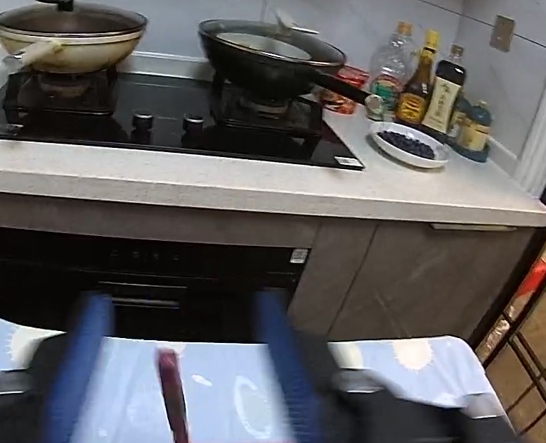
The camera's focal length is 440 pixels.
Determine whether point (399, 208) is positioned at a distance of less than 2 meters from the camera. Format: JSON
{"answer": true}
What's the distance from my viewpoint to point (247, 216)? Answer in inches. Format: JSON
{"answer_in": 28.1}
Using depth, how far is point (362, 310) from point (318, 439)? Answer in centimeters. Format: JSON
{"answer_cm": 89.4}
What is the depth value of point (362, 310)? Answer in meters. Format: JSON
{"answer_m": 0.937}
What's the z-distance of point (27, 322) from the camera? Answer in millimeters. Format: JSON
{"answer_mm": 757}
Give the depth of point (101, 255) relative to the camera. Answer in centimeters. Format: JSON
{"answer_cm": 69.8}
